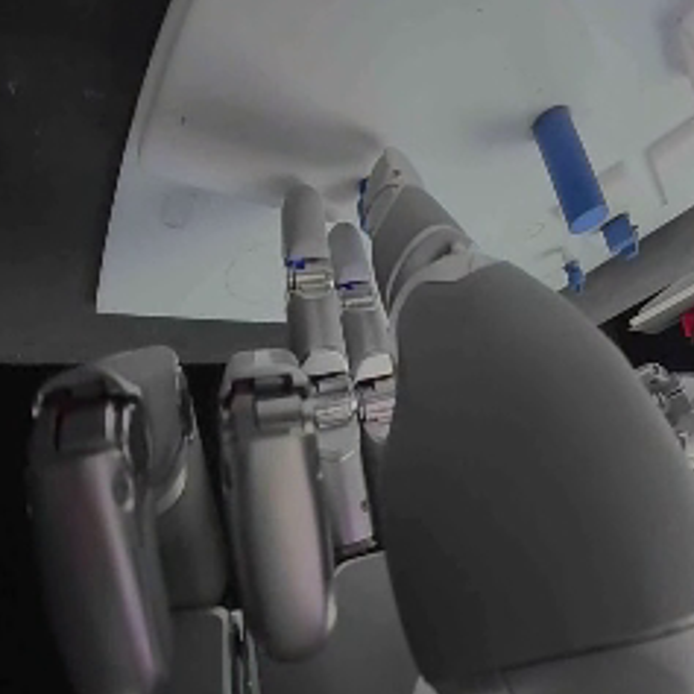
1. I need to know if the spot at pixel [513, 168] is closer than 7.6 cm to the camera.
no
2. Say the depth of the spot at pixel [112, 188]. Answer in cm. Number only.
13.4
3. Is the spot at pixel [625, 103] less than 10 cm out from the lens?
no
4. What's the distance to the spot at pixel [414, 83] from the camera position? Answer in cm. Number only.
10.5
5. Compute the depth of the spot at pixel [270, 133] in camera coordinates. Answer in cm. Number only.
11.0
